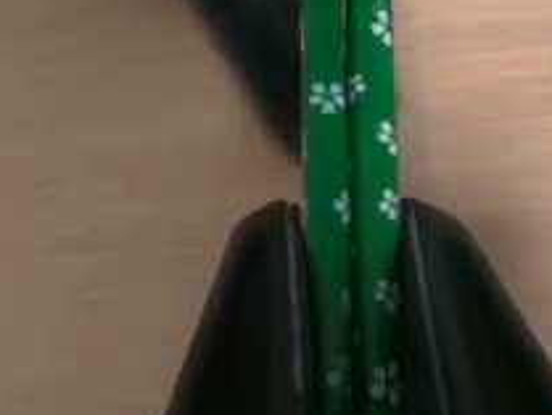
Find the distance between the point at (460, 307) and the camera. Give it in metres.
Answer: Approx. 0.109 m.
Give me the depth of the point at (233, 210). Give it in metres.
Answer: Approx. 0.157 m.
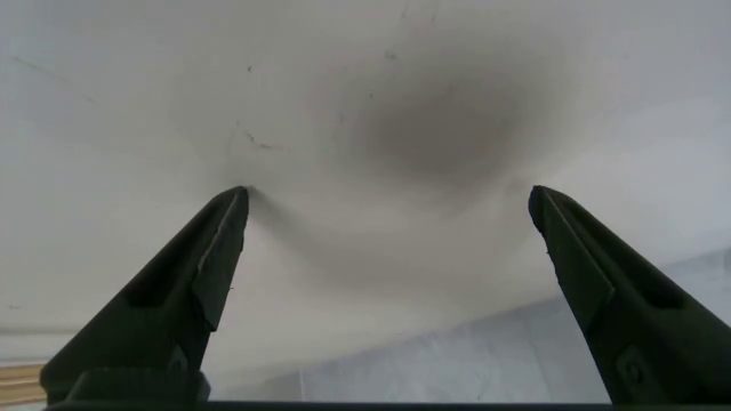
Find the distance between the point at (343, 219) and the camera. Give it in metres.
Answer: Approx. 0.143 m.
Give me the depth of the point at (463, 277). Give it in metres.
Answer: Approx. 0.247 m.
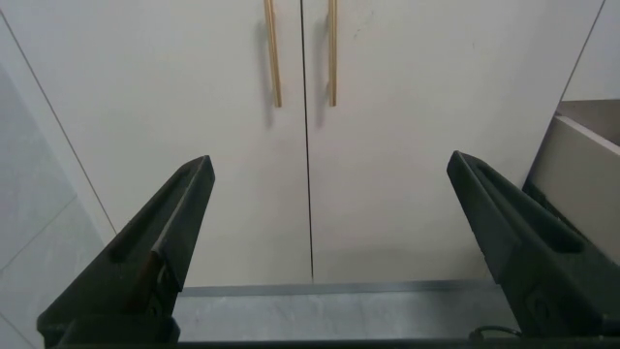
Find the distance between the point at (312, 32) and the camera. Give it in metres.
Answer: Approx. 0.422 m.
Give me the depth of the point at (441, 283). Give it in metres.
Answer: Approx. 0.816 m.
